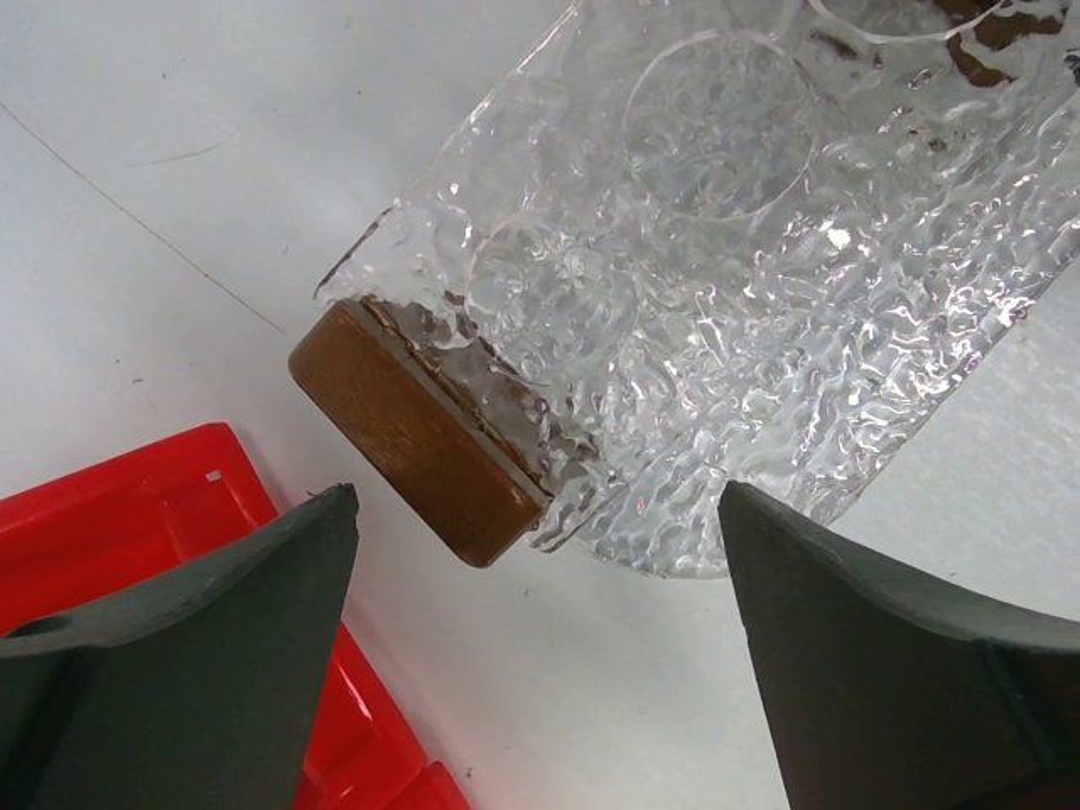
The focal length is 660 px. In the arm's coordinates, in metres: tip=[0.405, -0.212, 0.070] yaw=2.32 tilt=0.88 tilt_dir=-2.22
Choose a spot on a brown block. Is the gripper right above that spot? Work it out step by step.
Brown block: at (451, 463)
Where the gripper would land: (537, 488)
Error right in the picture ≈ -0.012 m
Error up in the picture ≈ 0.008 m
Picture right, in the arm's axes = (cos(yaw), sin(yaw)) = (cos(2.32), sin(2.32)) = (-0.681, 0.732)
Picture up, in the arm's axes = (-sin(yaw), cos(yaw)) = (-0.732, -0.681)
Move = error right × picture right + error up × picture up = -0.012 × (-0.681, 0.732) + 0.008 × (-0.732, -0.681) = (0.002, -0.014) m
New position = tip + move = (0.405, -0.212) + (0.002, -0.014) = (0.407, -0.226) m
Distance to move = √(0.002² + (-0.014)²) = 0.014 m
Lined up (within 0.02 m)? 0.014 < 0.02, so yes
